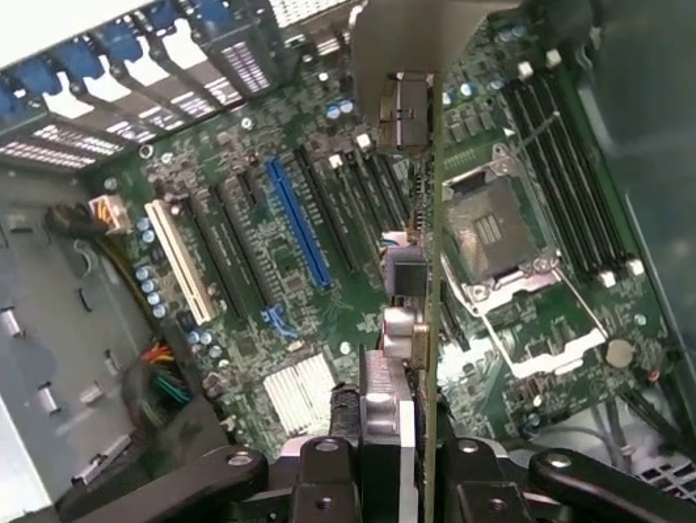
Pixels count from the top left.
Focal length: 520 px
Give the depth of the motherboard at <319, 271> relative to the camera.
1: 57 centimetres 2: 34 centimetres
2

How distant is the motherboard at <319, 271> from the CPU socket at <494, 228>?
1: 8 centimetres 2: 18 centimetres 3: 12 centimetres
3

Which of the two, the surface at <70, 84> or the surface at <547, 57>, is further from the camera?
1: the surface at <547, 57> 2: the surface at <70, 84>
1

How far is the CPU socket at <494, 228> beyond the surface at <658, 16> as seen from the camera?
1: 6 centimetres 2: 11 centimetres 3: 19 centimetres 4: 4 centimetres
2

